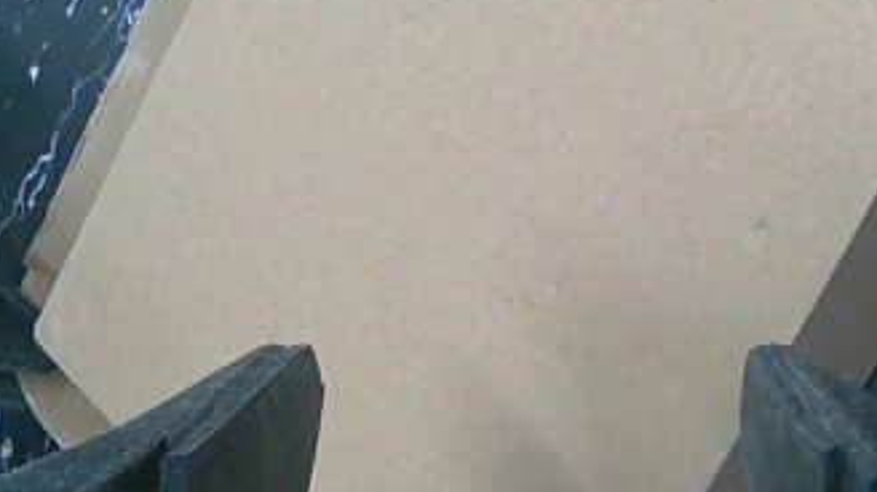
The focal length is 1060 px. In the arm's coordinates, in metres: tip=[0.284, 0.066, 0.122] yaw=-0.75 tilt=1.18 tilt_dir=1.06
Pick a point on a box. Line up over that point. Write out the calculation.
Box: pixel (592, 49)
Where the gripper would land: (653, 392)
Error right in the image ≈ -0.010 m
Error up in the image ≈ 0.067 m
Image right, in the arm's axes = (cos(yaw), sin(yaw)) = (cos(-0.75), sin(-0.75)) = (0.732, -0.682)
Image up, in the arm's axes = (-sin(yaw), cos(yaw)) = (0.682, 0.732)
Move = error right × image right + error up × image up = -0.010 × (0.732, -0.682) + 0.067 × (0.682, 0.732) = (0.038, 0.056) m
New position = tip + move = (0.284, 0.066) + (0.038, 0.056) = (0.322, 0.122) m
Distance to move = √(0.038² + 0.056²) = 0.068 m
Already lined up (within 0.02 m)? 0.068 ≥ 0.02, so no
